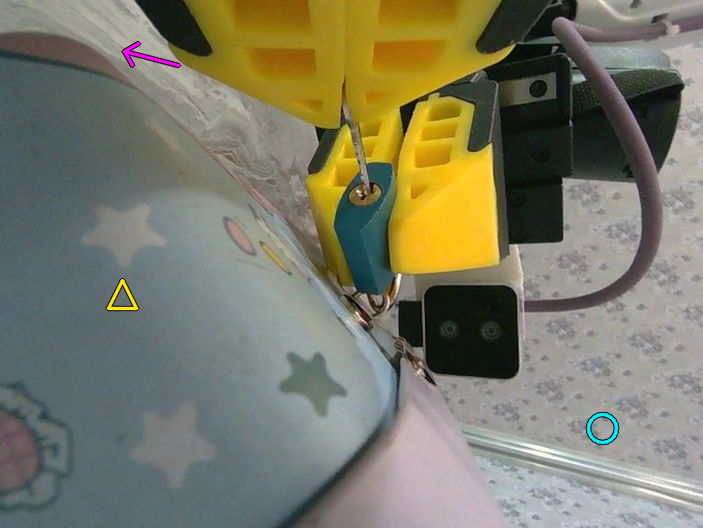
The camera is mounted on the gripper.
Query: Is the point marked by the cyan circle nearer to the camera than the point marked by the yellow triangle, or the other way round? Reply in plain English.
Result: The point marked by the yellow triangle is closer.
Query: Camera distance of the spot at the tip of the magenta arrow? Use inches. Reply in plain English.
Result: I'd say 7.4 inches.
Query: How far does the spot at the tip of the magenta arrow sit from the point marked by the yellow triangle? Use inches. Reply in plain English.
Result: Around 7.6 inches, point to point.
